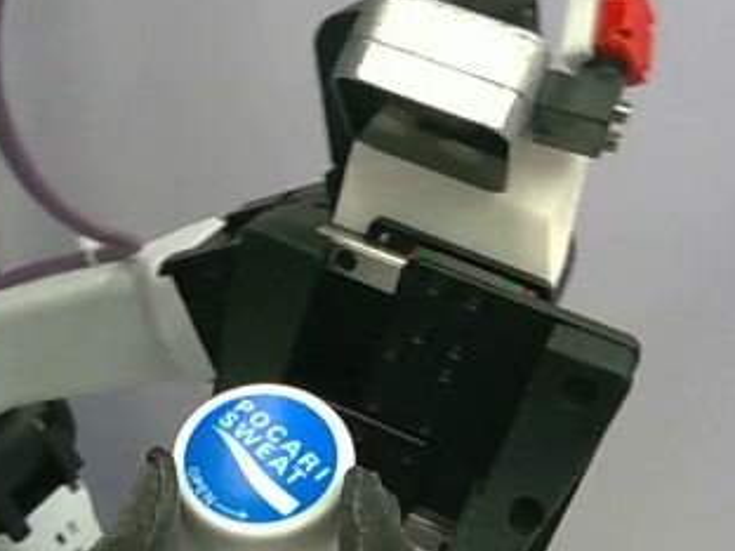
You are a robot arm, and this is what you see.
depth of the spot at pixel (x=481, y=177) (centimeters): 22
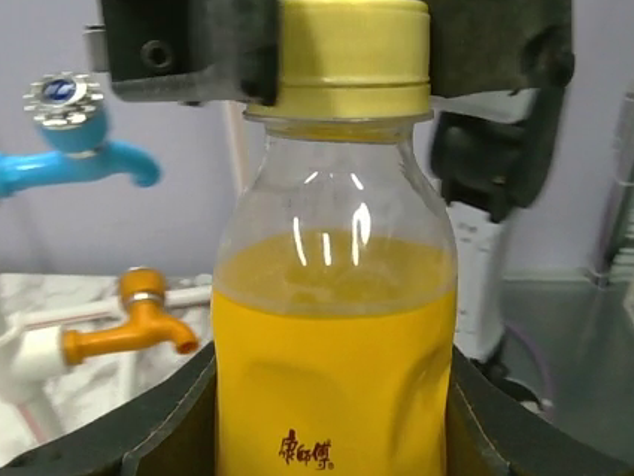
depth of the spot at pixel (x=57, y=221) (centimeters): 98
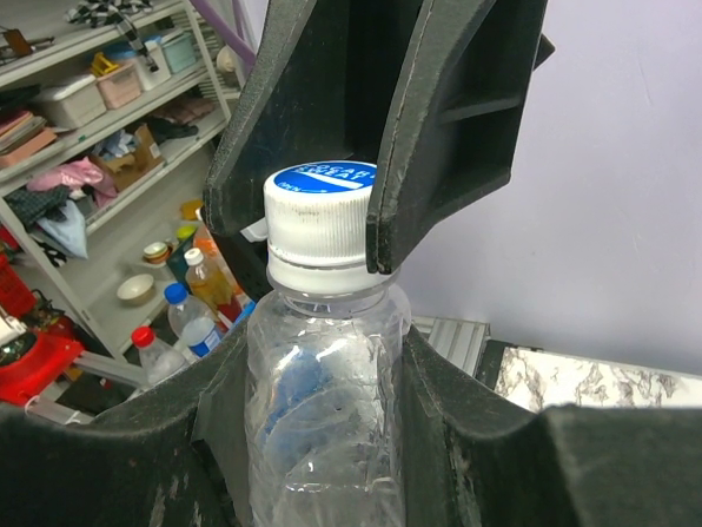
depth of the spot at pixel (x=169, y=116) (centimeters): 253
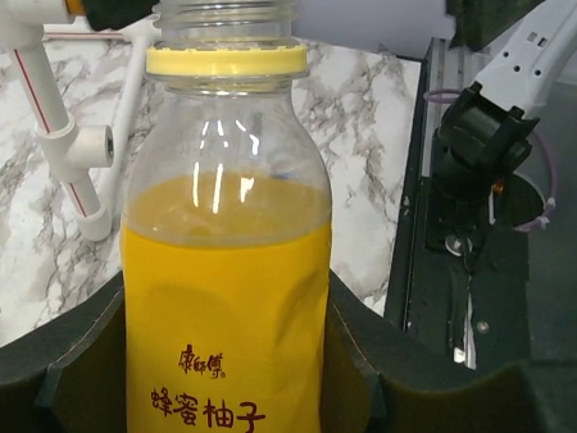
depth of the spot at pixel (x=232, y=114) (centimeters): 9
